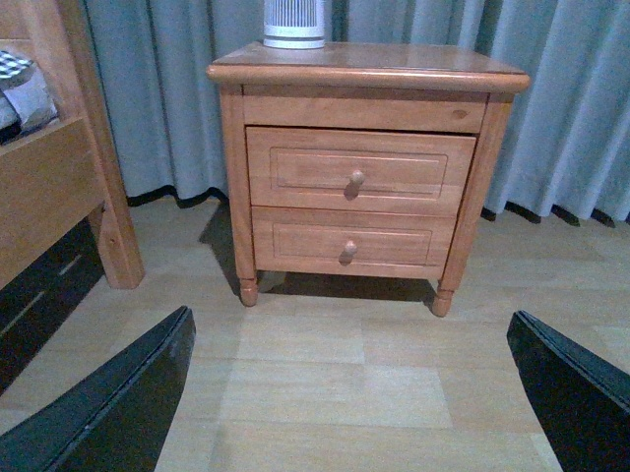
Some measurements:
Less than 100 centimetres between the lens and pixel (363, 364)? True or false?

true

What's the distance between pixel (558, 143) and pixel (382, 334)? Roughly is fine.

My estimate is 73 centimetres.

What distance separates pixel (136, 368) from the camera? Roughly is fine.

Roughly 8 centimetres.

